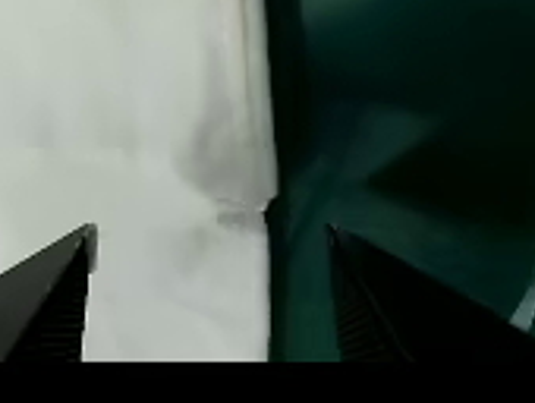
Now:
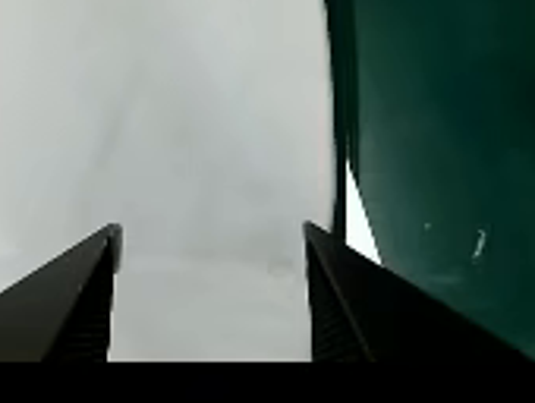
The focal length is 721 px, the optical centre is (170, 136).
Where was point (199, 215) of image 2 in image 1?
[107, 25]
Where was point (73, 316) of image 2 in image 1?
on the gripper
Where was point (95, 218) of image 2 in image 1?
out of view
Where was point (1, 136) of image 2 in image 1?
out of view
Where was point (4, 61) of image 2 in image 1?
out of view
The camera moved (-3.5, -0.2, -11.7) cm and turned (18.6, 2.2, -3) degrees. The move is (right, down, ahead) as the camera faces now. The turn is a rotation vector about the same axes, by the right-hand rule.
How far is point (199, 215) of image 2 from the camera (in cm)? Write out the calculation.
Match in image 1: (107, 25)
Lens distortion: small
With the camera's turn undone = (107, 25) rotated by (-18.6, -2.2, 3) degrees = (78, 257)
Shift in x = 78 - 199 = -121 px
Pixels from centre = 78 - 170 = -92 px
Depth = (focal length * move right - pixels from centre * move ahead) / shift = (721 * (-3.5) - (-92) * (-11.7)) / (-121) = (-2523.5 - 1076.4) / (-121) = -3599.9 / (-121) = 29.8 cm
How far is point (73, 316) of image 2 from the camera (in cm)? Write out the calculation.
Match in image 1: it moves with the camera, so can't triangulate
Depth by eye ≈ 13.0 cm
